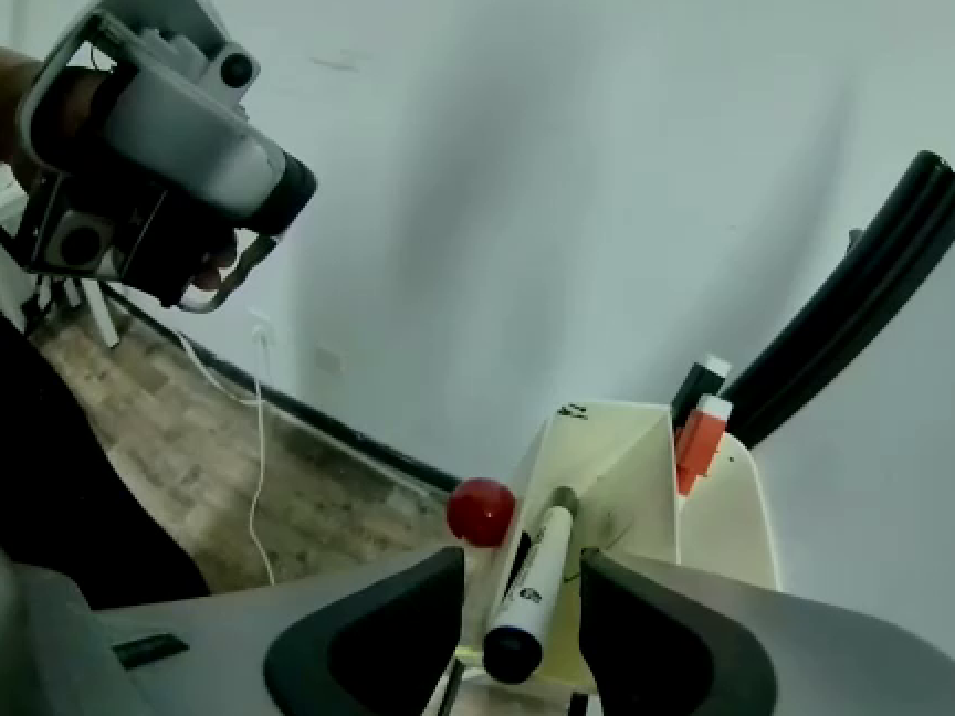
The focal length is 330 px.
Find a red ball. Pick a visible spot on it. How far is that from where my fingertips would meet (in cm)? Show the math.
Where the fingertips would meet: at (507, 541), depth ≈ 10.7 cm
Red ball: at (478, 513), depth ≈ 13.2 cm
Forward = object depth − fingertip depth = 13.2 − 10.7 = 2.5 cm
Right of the fingertips ≈ -1.4 cm
Down from the fingertips ≈ 0.0 cm
Total distance = √(forward² + right² + down²) = √(2.5² + (-1.4)² + 0.0²) = 2.9 cm
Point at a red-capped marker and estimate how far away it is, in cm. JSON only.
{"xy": [704, 443], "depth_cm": 12.7}
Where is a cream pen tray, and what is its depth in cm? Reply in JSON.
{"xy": [631, 465], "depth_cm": 15.8}
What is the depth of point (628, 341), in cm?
58.9
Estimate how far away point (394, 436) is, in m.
0.89
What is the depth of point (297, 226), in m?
0.56
